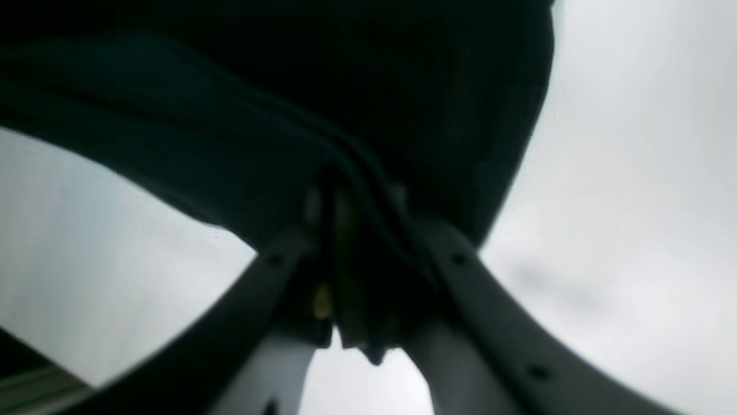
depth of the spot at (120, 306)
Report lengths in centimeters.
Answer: 32.3 cm
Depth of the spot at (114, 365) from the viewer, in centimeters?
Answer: 32.4 cm
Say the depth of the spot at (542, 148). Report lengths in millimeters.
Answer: 224 mm
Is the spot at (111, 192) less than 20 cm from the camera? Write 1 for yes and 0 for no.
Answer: 0
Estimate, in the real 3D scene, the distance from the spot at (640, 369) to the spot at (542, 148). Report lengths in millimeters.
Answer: 121 mm
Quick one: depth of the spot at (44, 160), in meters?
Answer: 0.357 m
